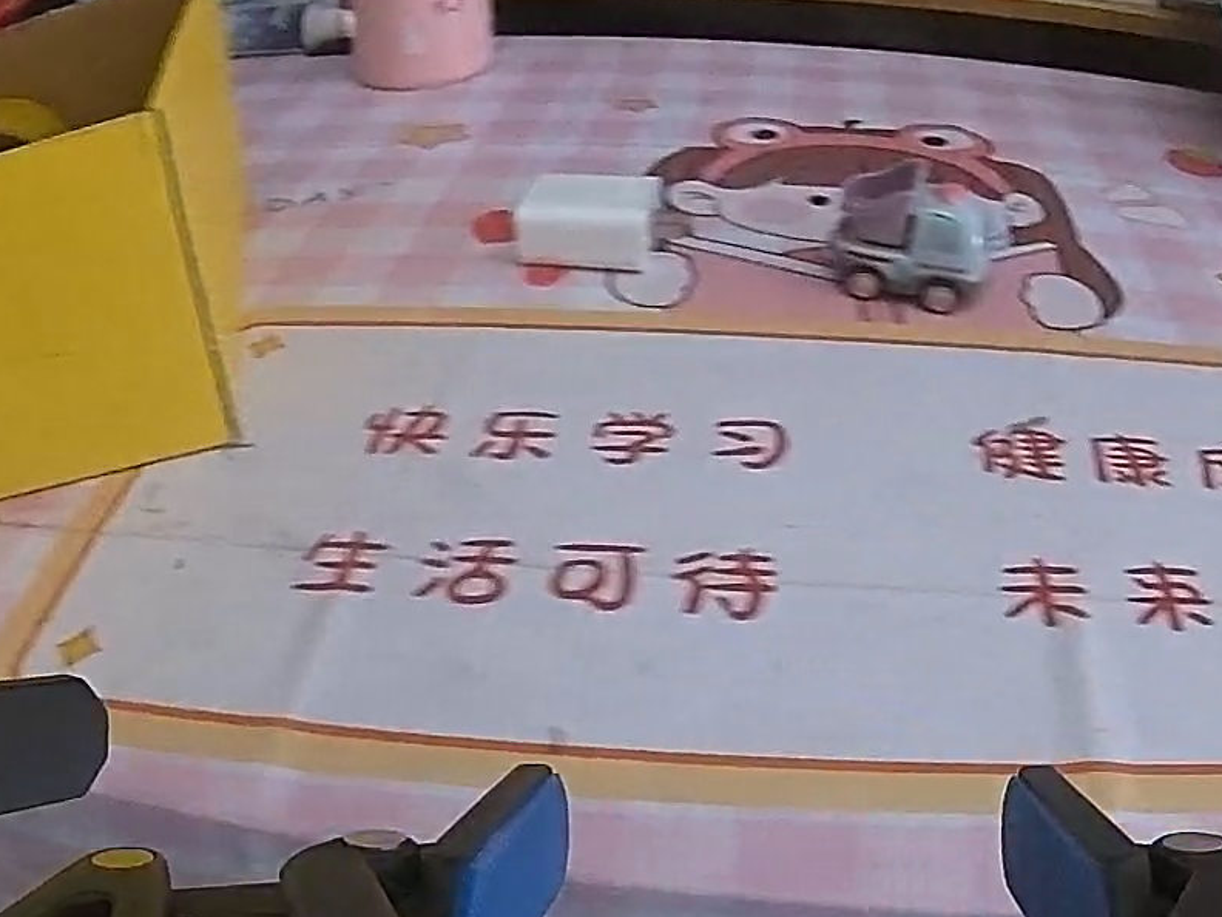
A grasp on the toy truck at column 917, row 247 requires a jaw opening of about sixty-two millimetres.
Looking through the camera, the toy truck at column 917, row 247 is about four hundred sixteen millimetres away.
